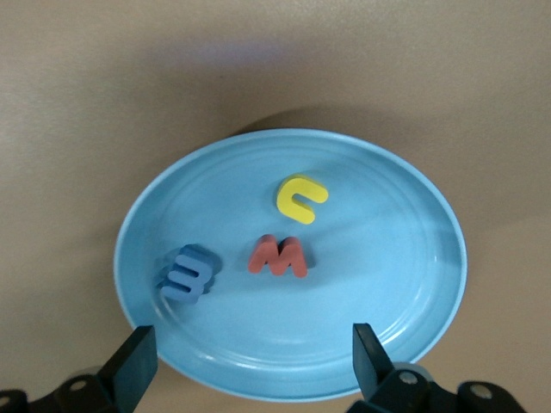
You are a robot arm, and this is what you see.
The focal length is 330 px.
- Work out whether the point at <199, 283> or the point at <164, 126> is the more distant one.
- the point at <199, 283>
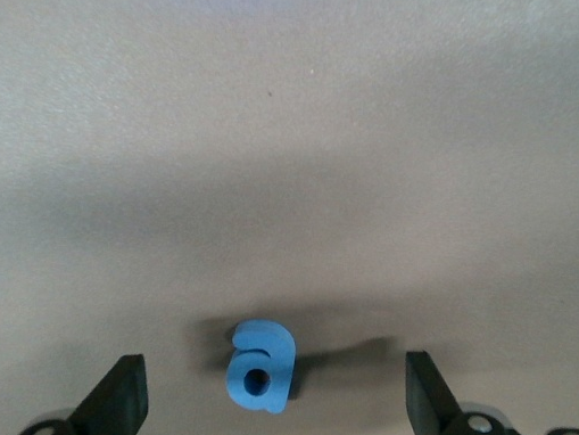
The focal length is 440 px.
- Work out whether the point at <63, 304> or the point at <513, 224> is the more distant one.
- the point at <63, 304>
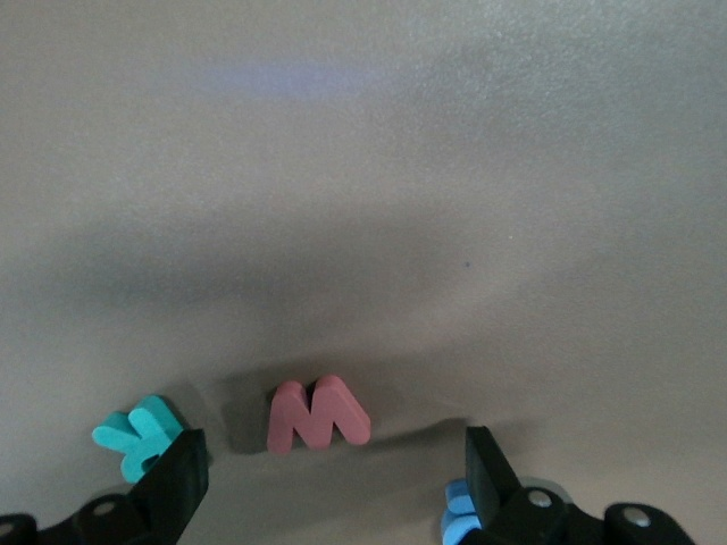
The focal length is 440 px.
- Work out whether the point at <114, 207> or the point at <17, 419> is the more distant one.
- the point at <17, 419>
